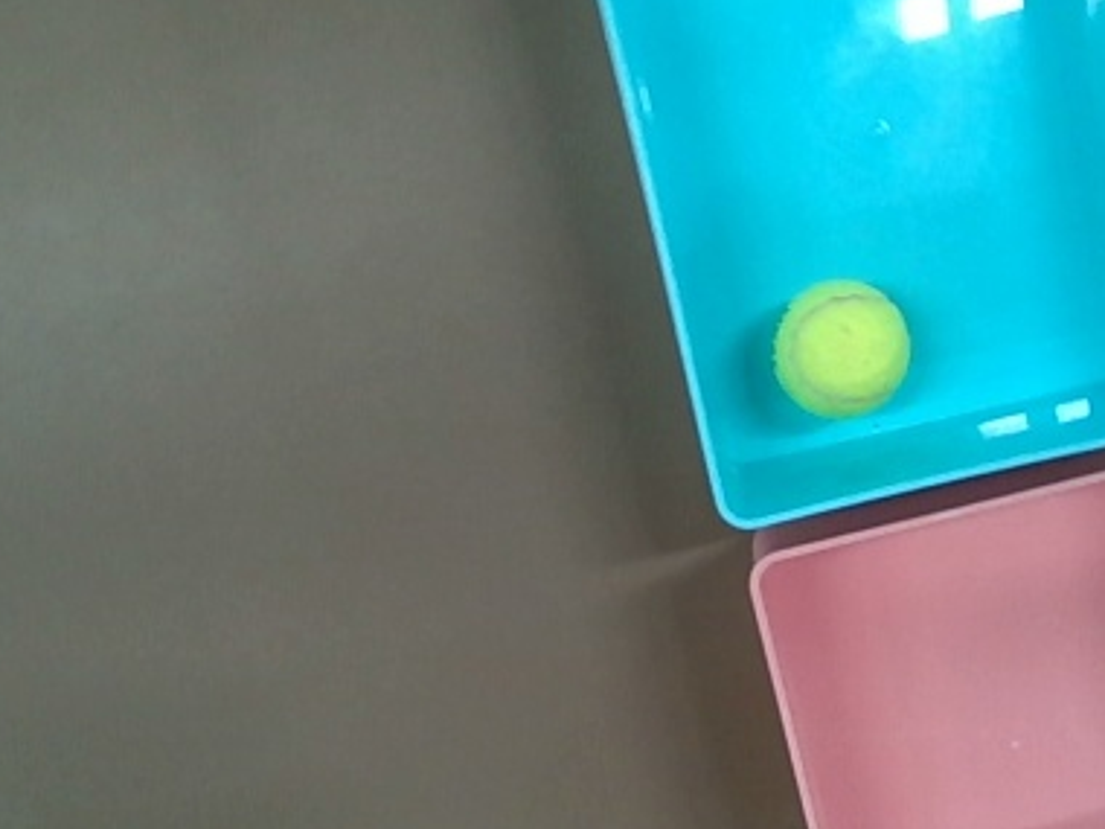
- Would you mind estimating how wide the tennis ball is? Tell me briefly.
- 0.062 metres, roughly.
- Can you tell how far the tennis ball is from the camera? Tell me briefly.
- I'd estimate 0.523 metres.
